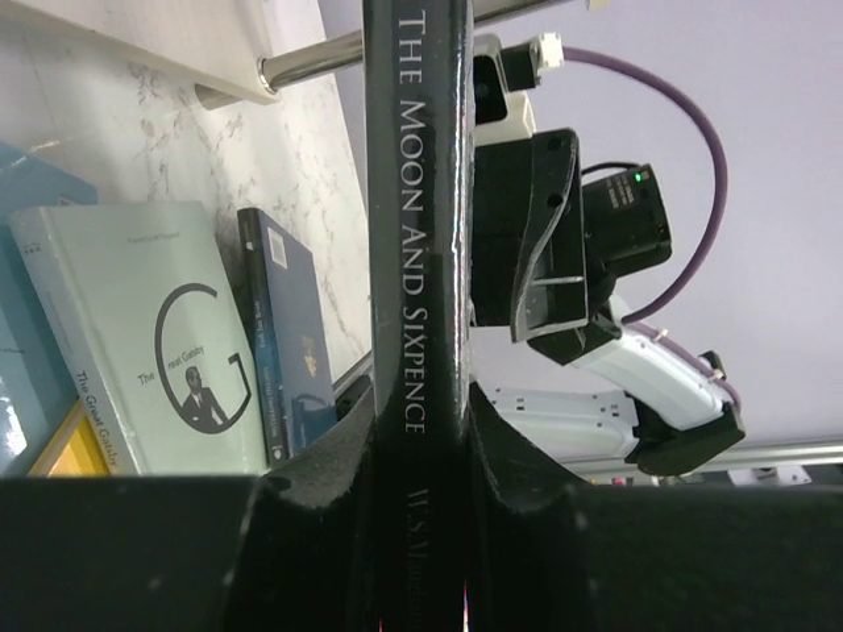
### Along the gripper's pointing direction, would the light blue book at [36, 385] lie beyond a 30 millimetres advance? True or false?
True

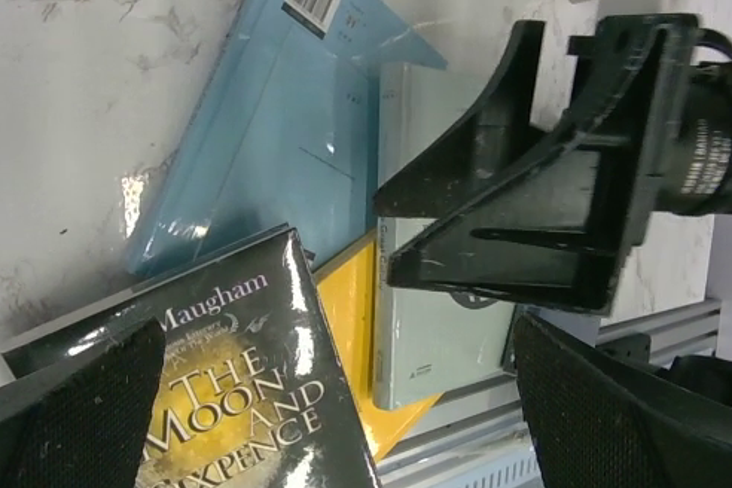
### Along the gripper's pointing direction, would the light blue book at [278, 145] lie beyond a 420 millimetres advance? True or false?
False

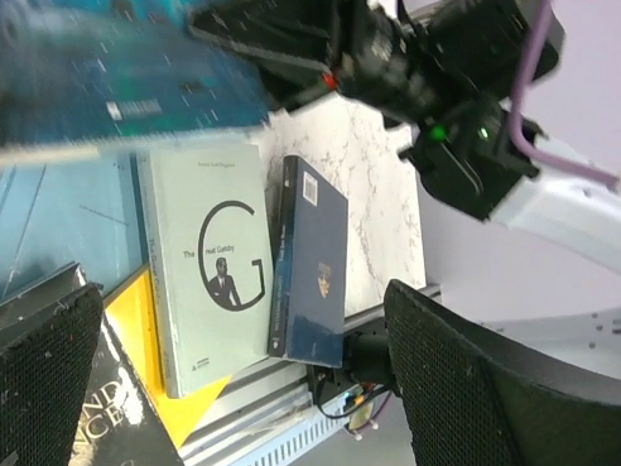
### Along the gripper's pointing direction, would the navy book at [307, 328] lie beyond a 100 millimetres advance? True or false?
True

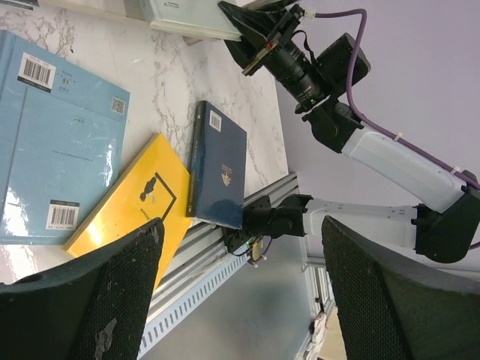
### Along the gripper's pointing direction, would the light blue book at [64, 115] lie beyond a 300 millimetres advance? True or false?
False

